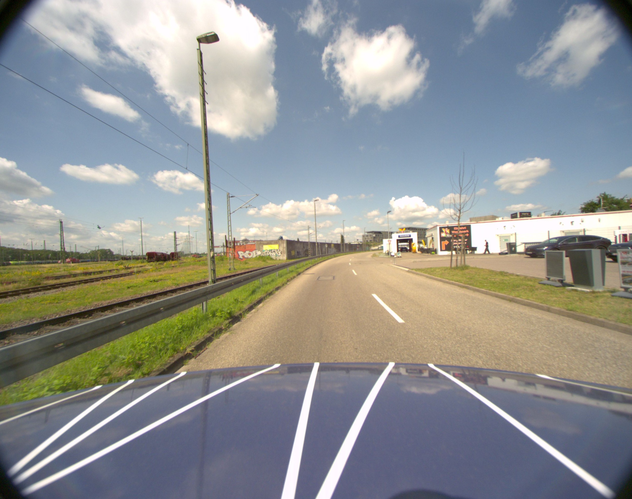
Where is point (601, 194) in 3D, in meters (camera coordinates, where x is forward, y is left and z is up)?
(52.47, -67.20, 13.49)

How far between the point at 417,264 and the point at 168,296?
19.5m

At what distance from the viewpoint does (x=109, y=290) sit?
1177 centimetres

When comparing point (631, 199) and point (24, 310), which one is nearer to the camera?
point (24, 310)

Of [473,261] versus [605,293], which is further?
[473,261]

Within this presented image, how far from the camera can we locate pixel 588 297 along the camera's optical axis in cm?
591

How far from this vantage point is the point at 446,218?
37.9 feet

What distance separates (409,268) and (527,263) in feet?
25.7

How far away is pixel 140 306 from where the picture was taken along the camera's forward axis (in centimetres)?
874

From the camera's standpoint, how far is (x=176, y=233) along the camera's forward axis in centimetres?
6461

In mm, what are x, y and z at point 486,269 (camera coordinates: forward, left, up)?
(13747, -10475, -1108)

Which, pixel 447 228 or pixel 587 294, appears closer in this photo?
pixel 587 294

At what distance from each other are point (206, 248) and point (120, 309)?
12.2 feet

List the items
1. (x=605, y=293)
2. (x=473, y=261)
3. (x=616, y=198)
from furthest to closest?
(x=616, y=198) → (x=473, y=261) → (x=605, y=293)

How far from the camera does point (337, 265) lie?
23710 millimetres

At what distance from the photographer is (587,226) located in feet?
88.8

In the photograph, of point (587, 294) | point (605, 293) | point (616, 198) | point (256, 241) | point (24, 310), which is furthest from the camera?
point (616, 198)

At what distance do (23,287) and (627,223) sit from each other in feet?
192

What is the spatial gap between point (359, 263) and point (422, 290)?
17110 millimetres

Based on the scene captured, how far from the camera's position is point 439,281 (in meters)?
10.5

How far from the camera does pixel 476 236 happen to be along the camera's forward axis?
3085 centimetres

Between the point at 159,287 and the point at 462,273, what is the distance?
16.5 m

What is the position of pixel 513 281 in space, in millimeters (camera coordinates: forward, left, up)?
(9341, -8268, -1219)
